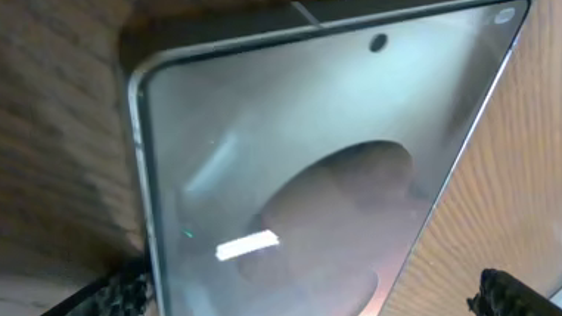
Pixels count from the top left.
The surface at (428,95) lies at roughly 4 in from the camera.
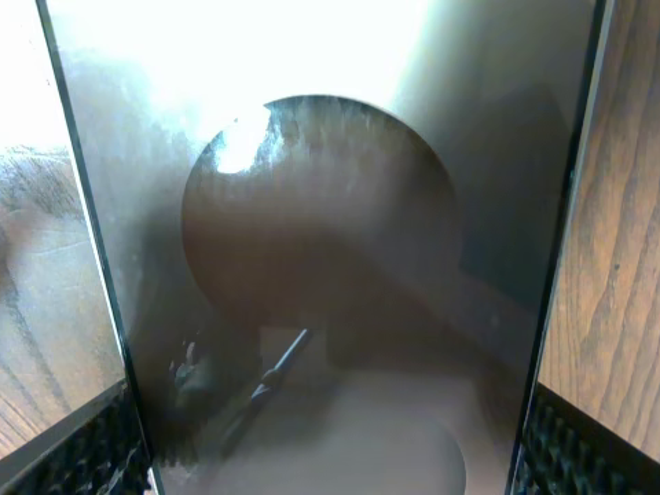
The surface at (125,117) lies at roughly 3 in from the camera.
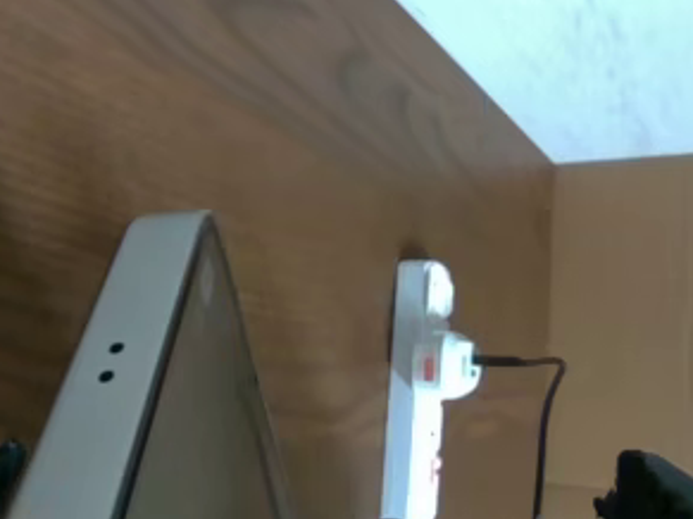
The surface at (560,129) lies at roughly 37 in from the camera.
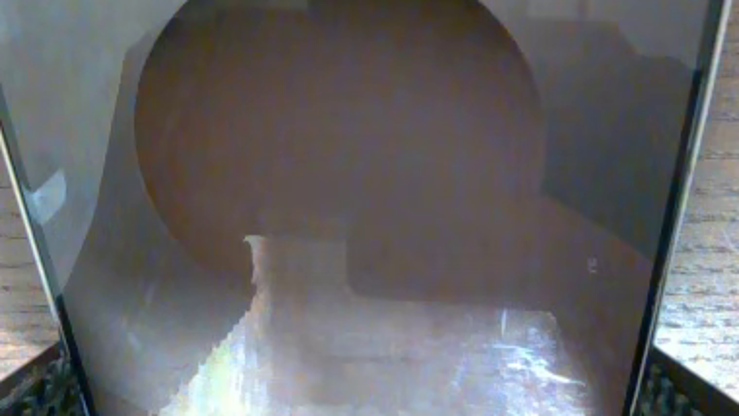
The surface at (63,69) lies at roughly 3 in from the camera.
